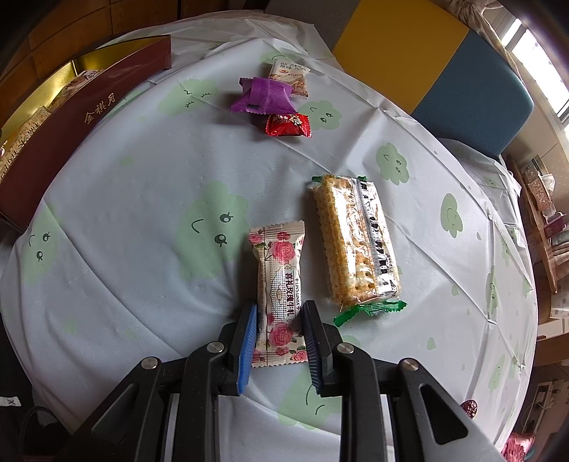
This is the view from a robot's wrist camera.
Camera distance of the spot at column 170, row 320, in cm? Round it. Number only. 11
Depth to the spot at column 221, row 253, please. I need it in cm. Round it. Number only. 13
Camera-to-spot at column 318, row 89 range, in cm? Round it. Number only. 21
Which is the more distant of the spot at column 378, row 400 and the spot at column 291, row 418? spot at column 291, row 418
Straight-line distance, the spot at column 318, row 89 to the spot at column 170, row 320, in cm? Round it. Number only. 28
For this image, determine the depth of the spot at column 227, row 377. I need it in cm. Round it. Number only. 7
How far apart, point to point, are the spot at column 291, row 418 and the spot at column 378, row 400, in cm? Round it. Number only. 8
